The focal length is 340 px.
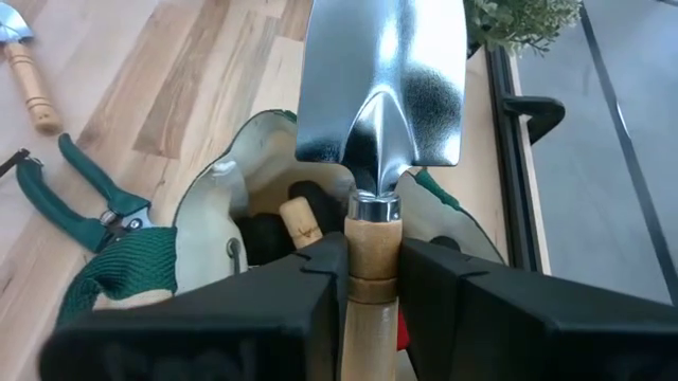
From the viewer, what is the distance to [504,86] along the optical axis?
0.410 m

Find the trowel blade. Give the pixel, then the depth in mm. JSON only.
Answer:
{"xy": [382, 78], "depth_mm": 101}

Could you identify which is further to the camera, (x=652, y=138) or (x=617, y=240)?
(x=652, y=138)

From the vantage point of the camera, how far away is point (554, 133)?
66.29 inches

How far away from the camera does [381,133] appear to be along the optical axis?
10.0cm

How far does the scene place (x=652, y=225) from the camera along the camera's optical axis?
1545 millimetres

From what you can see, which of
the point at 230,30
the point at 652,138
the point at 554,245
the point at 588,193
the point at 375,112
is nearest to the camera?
the point at 375,112

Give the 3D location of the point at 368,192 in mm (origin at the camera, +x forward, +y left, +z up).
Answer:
(99, -8, 0)

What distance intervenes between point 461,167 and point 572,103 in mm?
1895

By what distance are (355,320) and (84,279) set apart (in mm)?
113

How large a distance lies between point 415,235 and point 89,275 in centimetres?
14.6

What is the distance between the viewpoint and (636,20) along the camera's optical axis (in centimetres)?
238.2

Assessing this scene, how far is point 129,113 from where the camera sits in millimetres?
309

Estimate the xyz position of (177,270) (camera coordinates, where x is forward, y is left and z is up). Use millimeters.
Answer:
(134, 64, -31)

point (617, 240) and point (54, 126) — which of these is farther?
point (617, 240)

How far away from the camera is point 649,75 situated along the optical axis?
2107mm

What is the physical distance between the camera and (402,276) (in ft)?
0.310

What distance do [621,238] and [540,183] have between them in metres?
0.405
